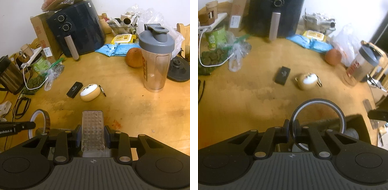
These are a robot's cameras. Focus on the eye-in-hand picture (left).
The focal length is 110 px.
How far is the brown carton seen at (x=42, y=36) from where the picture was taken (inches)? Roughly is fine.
About 19 inches
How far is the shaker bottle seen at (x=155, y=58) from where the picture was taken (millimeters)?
About 213 millimeters
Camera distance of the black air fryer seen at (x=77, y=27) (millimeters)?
About 450 millimeters
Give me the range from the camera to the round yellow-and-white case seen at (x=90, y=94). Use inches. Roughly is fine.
About 13 inches
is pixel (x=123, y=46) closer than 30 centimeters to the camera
No
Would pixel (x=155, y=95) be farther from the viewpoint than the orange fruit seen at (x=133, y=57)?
No
